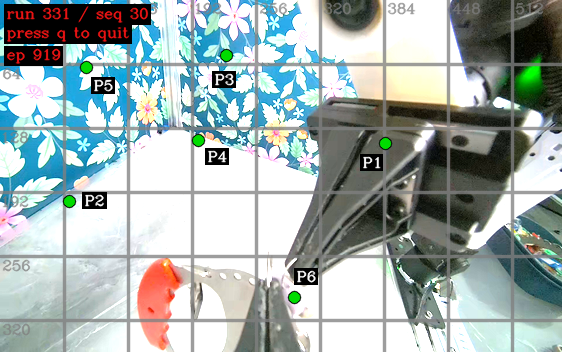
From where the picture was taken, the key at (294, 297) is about 9.9 centimeters away.
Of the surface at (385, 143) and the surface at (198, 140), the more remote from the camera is the surface at (198, 140).
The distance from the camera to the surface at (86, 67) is 40.0 centimeters.
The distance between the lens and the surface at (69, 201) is 39.3 centimeters.
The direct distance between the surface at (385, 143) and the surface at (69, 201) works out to 54.9 centimeters.
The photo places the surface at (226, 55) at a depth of 58.0 centimeters.
